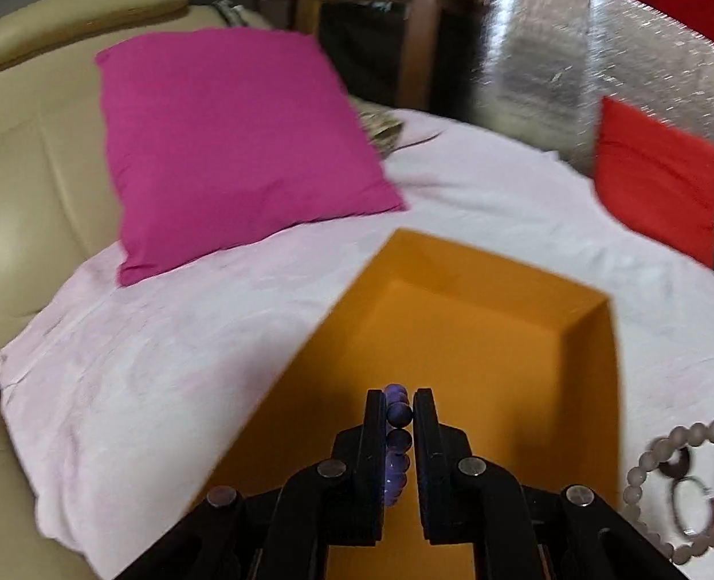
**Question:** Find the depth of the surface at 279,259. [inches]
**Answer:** The surface at 279,259 sits about 14.9 in away.

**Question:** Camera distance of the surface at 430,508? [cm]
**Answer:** Somewhere near 6.4 cm.

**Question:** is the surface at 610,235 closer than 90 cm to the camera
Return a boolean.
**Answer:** True

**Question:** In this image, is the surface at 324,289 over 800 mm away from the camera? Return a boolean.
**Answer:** False

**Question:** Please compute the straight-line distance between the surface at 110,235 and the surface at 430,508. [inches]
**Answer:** It comes to 18.4 in.

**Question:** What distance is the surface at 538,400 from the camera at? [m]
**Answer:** Around 0.234 m.

